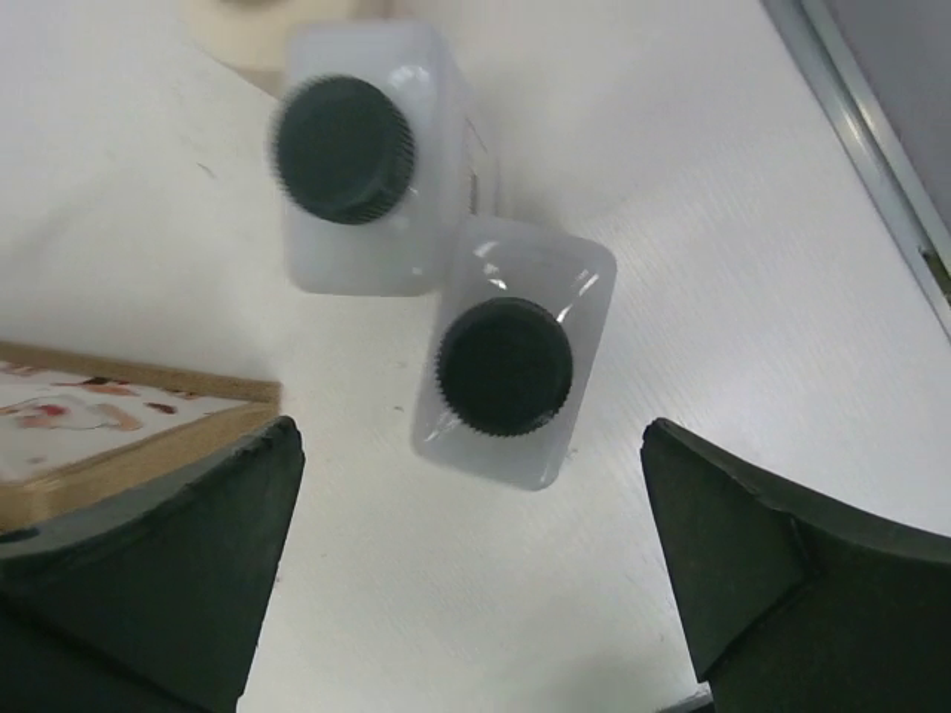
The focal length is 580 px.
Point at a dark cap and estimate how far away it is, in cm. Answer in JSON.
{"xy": [345, 149], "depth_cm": 13.9}
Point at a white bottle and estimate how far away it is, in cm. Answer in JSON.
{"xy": [384, 164], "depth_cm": 13.8}
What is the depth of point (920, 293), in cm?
29.0
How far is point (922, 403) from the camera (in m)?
0.297
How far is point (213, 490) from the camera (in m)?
0.099
